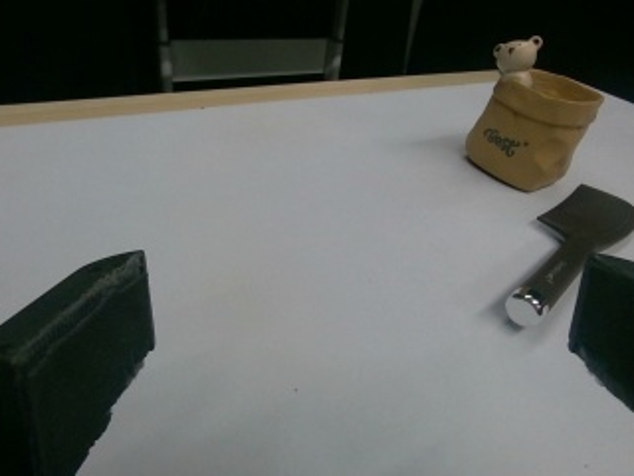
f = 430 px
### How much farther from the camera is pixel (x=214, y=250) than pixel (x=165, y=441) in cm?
8.6 centimeters.

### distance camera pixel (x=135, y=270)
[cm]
8.2 centimeters.

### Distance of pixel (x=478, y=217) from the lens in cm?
31.1 centimeters.

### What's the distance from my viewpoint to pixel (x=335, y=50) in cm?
191.0 centimeters.

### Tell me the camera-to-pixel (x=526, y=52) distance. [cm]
31.8 centimeters.

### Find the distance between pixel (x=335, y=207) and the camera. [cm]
29.7 centimeters.

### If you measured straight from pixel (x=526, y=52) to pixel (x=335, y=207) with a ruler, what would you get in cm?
18.7 centimeters.

